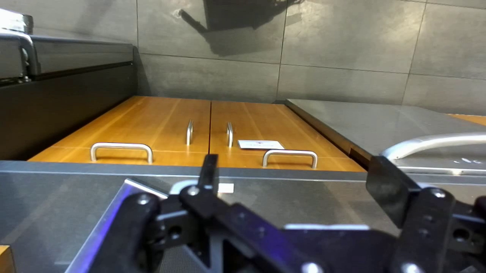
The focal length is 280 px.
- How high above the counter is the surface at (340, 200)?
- ~0 mm.
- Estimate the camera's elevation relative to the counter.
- ~368 mm.
